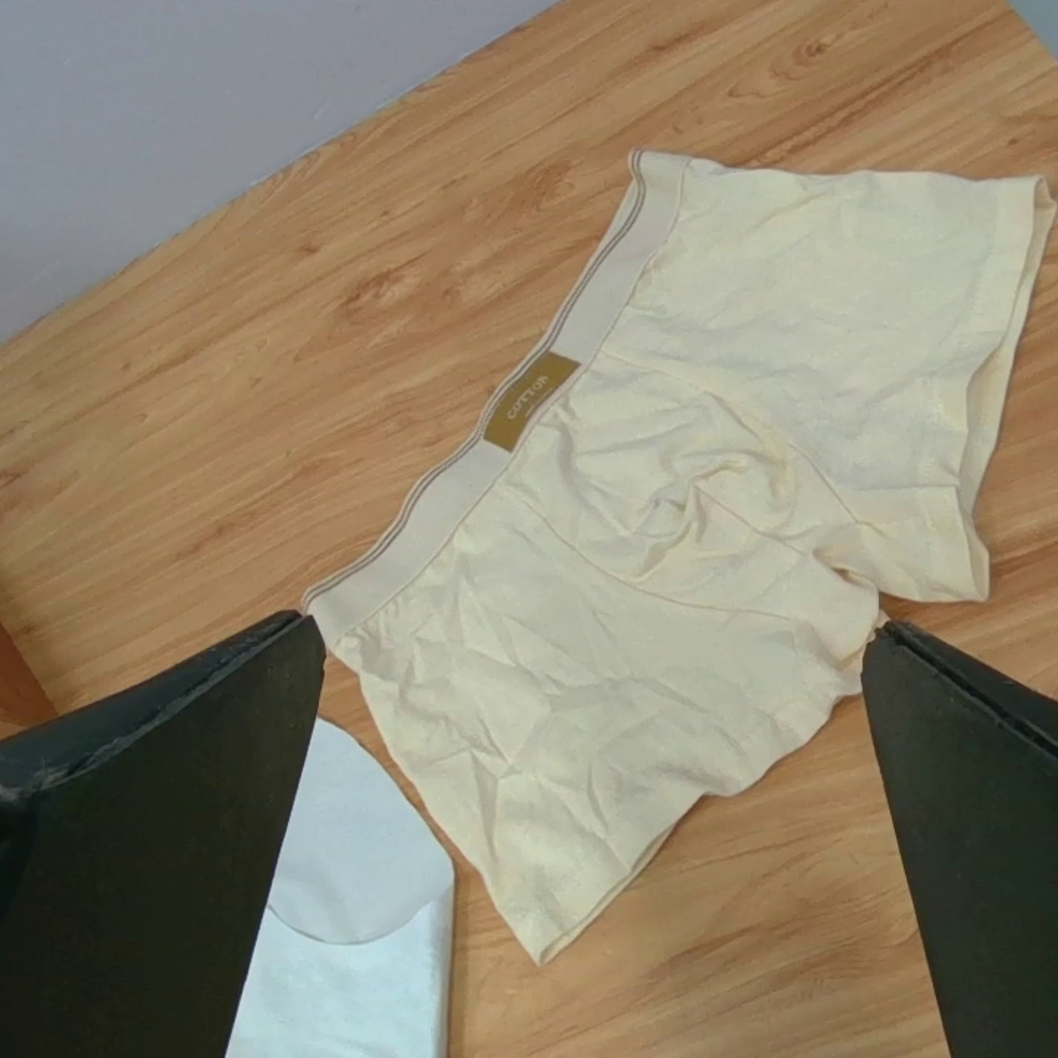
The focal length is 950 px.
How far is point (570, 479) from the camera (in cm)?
43.6
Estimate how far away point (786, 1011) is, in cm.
31.9
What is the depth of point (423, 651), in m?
0.429
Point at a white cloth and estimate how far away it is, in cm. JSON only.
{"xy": [348, 967], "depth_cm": 38.8}
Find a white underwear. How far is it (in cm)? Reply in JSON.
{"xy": [597, 622], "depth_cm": 40.2}
